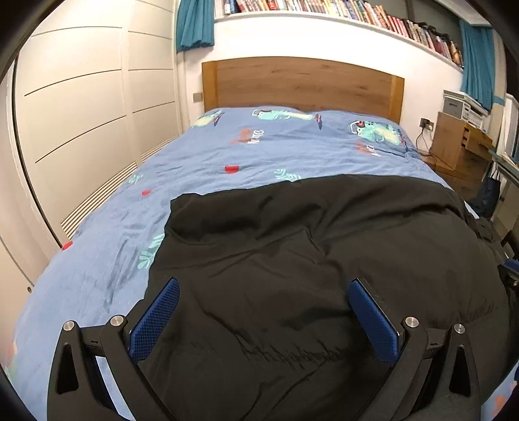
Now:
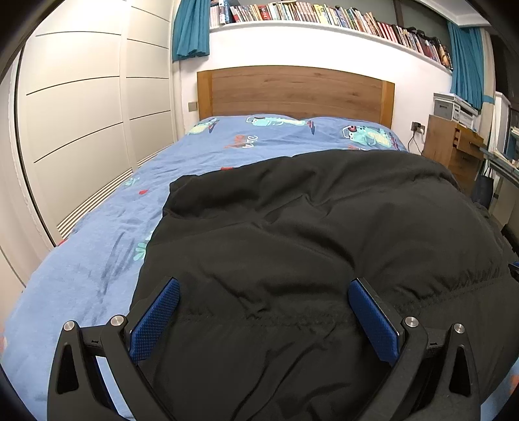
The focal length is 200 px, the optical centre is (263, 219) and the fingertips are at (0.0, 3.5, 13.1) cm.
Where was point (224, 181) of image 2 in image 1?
[226, 206]
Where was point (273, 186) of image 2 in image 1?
[275, 216]
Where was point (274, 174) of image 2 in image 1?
[277, 202]
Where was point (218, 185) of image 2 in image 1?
[220, 210]
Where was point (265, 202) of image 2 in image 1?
[266, 233]
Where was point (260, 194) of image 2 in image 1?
[261, 223]
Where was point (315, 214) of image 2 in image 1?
[315, 253]
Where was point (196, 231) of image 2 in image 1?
[197, 259]
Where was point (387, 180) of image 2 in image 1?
[391, 214]
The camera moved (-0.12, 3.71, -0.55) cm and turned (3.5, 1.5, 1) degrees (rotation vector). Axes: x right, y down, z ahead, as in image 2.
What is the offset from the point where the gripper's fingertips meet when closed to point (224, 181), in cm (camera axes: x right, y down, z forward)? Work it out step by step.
Match in image 1: (226, 206)
Lens distortion: small
With the camera's turn undone = (226, 206) rotated by (-3.5, -1.5, -1) degrees = (221, 219)
Parallax in y = 219 − 181 = 38 px
Pixels from centre = 219 − 219 = 0 px
Depth = (focal length × move down − pixels from centre × move ahead) ÷ parallax = (200 × 3.71 − 0 × (-0.55)) ÷ 38 = (742 − 0) ÷ 38 = 742 ÷ 38 = 19.5 cm
Right of the camera = (x − centre x) × depth ÷ focal length = (224 − 263) × 19.5 ÷ 200 = -3.8 cm
Down from the camera = (y − centre y) × depth ÷ focal length = (181 − 219) × 19.5 ÷ 200 = -3.7 cm
From the fingertips = (right, down, depth) − fingertips = (-3.8, -3.7, 19.5) − (0.0, 3.5, 13.1) = (-3.8, -7.2, 6.4) cm
If I closed now, would that point be between the fingertips? no
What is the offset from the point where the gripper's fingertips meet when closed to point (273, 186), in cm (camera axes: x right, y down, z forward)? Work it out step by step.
Match in image 1: (275, 216)
Lens distortion: small
With the camera's turn undone = (275, 216) rotated by (-3.5, -1.5, -1) degrees = (270, 228)
Parallax in y = 228 − 186 = 42 px
Pixels from centre = 228 − 219 = 9 px
Depth = (focal length × move down − pixels from centre × move ahead) ÷ parallax = (200 × 3.71 − 9 × (-0.55)) ÷ 42 = (742 − (-4.95)) ÷ 42 = 746.95 ÷ 42 = 17.8 cm
Right of the camera = (x − centre x) × depth ÷ focal length = (273 − 263) × 17.8 ÷ 200 = 0.9 cm
Down from the camera = (y − centre y) × depth ÷ focal length = (186 − 219) × 17.8 ÷ 200 = -2.9 cm
From the fingertips = (right, down, depth) − fingertips = (0.9, -2.9, 17.8) − (0.0, 3.5, 13.1) = (0.9, -6.4, 4.7) cm
If I closed now, would that point be between the fingertips? no
